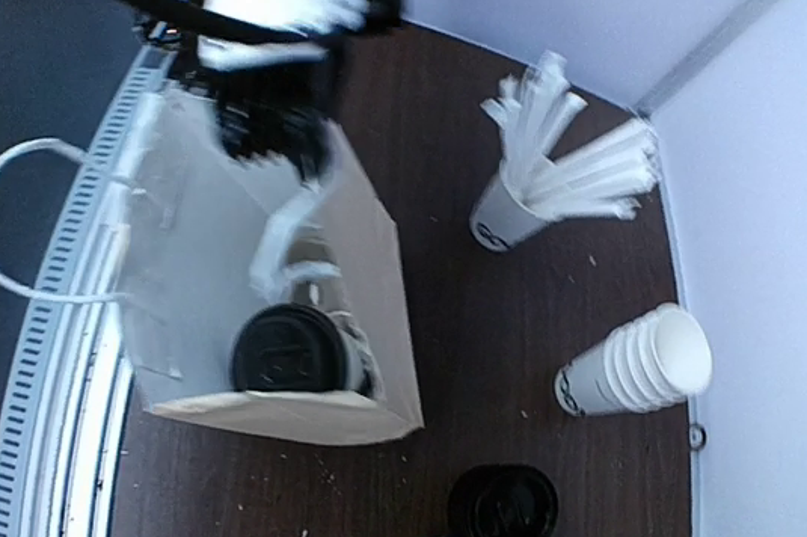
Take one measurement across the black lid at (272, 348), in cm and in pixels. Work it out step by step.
True size ≈ 7.7 cm
Opposite edges: (234, 348), (344, 348)
Size in the image = 344 - 234 = 110 px
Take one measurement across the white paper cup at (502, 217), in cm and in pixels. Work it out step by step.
True size ≈ 7.0 cm
Opposite edges: (483, 194), (522, 240)
Size in the image = sqrt((522 - 483)^2 + (240 - 194)^2) = 60 px
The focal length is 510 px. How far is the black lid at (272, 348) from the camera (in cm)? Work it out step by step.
Depth = focal length * true size / size in the image = 510 * 7.7 / 110 = 35.7 cm
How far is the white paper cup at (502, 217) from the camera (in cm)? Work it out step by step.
Depth = focal length * true size / size in the image = 510 * 7.0 / 60 = 59.5 cm
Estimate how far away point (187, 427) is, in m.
0.43
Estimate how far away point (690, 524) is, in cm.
61.0
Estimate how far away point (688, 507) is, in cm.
61.8
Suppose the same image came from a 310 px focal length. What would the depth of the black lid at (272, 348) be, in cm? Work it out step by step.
Depth = focal length * true size / size in the image = 310 * 7.7 / 110 = 21.7 cm
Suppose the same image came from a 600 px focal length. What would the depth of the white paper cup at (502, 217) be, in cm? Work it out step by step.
Depth = focal length * true size / size in the image = 600 * 7.0 / 60 = 70.0 cm
